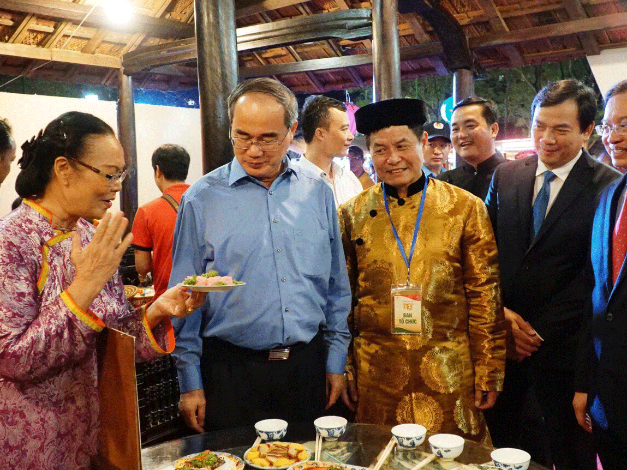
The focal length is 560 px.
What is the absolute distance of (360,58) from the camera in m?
8.86

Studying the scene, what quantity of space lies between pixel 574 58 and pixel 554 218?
701 cm

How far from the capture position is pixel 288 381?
227 centimetres

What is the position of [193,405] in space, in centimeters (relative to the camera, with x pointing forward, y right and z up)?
(221, -47, -67)

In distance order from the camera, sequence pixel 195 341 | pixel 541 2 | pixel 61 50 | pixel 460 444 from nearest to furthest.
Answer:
pixel 460 444
pixel 195 341
pixel 541 2
pixel 61 50

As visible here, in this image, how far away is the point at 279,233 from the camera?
233cm

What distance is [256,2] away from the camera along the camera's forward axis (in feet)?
27.4

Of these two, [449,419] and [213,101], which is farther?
[213,101]

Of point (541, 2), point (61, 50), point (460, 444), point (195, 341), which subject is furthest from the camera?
point (61, 50)

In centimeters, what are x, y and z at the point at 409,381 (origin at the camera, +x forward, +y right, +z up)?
(245, 43, -65)

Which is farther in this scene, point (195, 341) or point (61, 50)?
point (61, 50)

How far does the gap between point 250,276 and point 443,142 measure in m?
3.49

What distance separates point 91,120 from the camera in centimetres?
171

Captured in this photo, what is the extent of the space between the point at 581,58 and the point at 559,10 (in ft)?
9.09

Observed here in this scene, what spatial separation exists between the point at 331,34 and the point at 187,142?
4.89 meters

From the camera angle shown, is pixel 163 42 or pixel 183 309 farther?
pixel 163 42

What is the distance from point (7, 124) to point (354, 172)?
459cm

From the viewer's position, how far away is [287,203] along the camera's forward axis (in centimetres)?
240

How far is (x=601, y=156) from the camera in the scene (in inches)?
250

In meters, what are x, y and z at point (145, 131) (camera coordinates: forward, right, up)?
(9.78, -2.91, 1.80)

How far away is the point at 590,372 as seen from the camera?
222cm

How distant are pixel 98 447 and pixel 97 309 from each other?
0.41 m

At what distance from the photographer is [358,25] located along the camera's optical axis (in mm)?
6049
